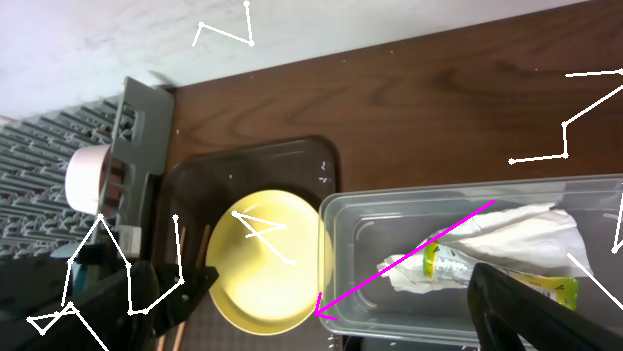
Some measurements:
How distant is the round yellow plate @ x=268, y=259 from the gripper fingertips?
Looks like 35.4 centimetres.
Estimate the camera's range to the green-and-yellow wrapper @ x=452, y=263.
Approximately 32.6 centimetres.
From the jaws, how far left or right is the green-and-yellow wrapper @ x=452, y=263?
14.9 centimetres right.
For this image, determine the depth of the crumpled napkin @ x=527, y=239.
The crumpled napkin @ x=527, y=239 sits about 31.8 centimetres away.
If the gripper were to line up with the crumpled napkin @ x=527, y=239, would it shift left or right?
My answer: right.
